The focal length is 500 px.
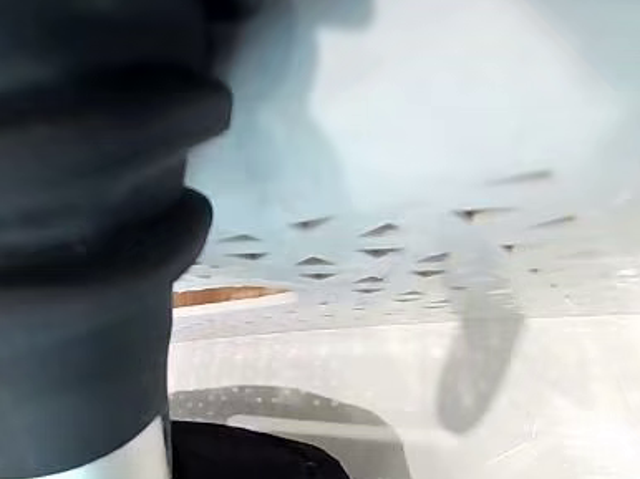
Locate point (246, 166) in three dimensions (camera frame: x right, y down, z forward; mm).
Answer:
(-13, -12, 87)

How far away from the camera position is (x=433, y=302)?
0.19 meters

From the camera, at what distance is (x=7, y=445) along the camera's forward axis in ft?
0.22

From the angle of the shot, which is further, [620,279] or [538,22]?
[620,279]

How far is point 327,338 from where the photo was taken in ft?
0.86

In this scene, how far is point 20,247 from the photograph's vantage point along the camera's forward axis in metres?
0.05

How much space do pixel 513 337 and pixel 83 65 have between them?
0.679 ft

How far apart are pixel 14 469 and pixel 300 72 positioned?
70 mm

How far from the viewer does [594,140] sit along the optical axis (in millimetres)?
75

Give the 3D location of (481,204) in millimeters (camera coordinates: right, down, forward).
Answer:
(30, -6, 98)

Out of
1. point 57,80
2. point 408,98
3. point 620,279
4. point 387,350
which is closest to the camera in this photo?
point 57,80

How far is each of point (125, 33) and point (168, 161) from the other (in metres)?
0.02

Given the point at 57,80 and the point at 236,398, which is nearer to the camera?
the point at 57,80

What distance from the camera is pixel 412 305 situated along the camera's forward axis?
20.0cm

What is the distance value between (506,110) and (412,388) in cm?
18.7

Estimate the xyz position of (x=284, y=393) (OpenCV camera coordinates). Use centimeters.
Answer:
(-1.9, 8.3, 26.6)

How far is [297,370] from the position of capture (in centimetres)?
26.7

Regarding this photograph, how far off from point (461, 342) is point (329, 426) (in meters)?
0.08

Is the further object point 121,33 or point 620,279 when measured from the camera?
point 620,279

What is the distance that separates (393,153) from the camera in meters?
0.08

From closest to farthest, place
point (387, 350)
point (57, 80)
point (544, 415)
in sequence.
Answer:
point (57, 80) < point (544, 415) < point (387, 350)

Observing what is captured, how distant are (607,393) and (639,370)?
0.54 inches

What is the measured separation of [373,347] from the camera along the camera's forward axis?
247mm
